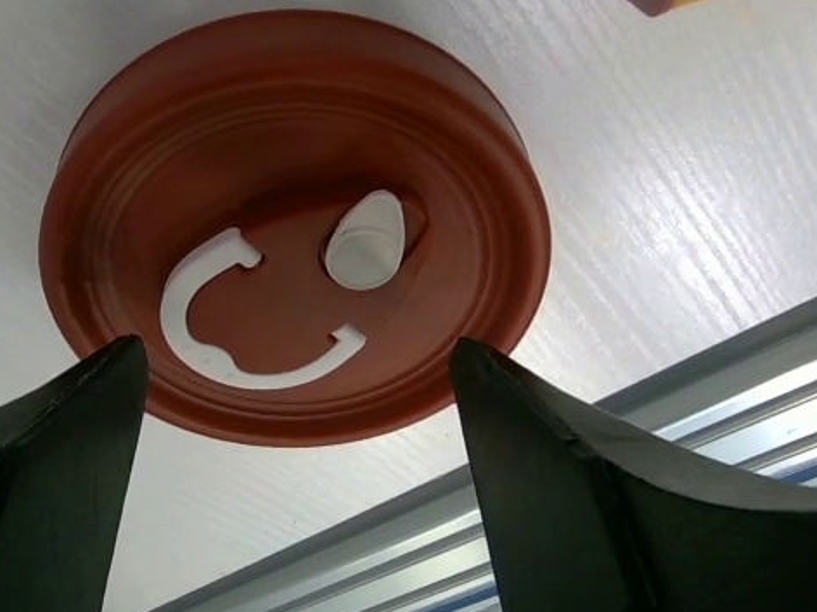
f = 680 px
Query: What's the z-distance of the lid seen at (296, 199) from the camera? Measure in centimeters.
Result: 13.8 centimeters
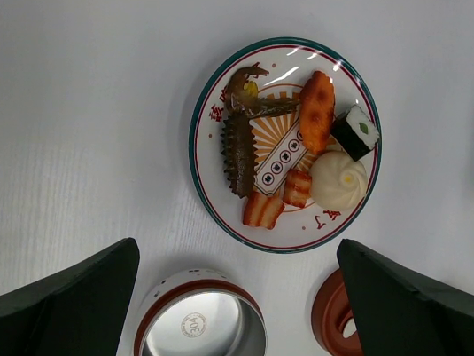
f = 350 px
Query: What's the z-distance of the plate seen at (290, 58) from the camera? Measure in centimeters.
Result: 31.7 centimeters
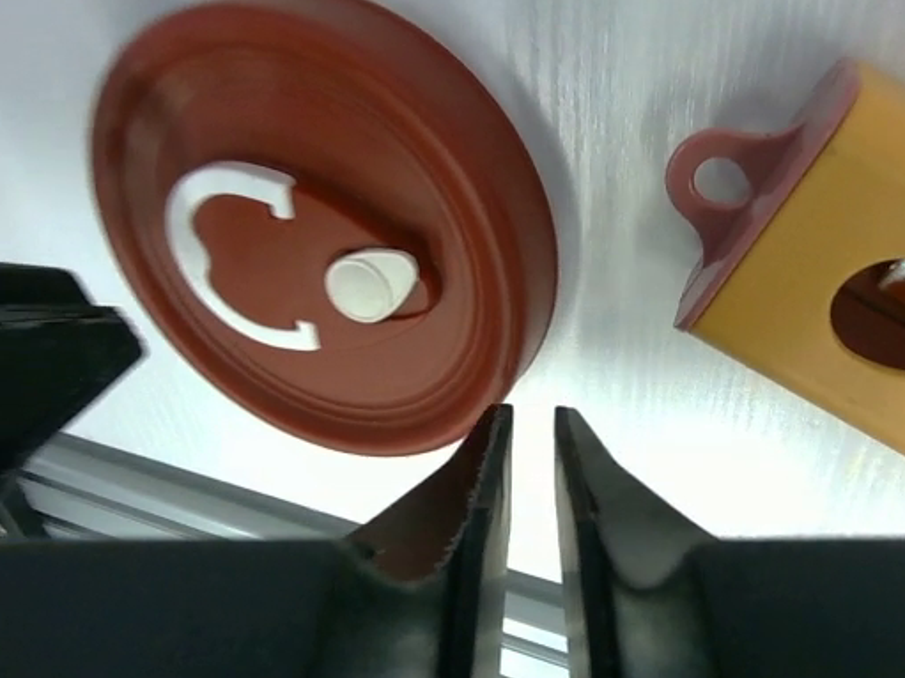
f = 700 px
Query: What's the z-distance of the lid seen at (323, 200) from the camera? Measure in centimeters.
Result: 14.7 centimeters
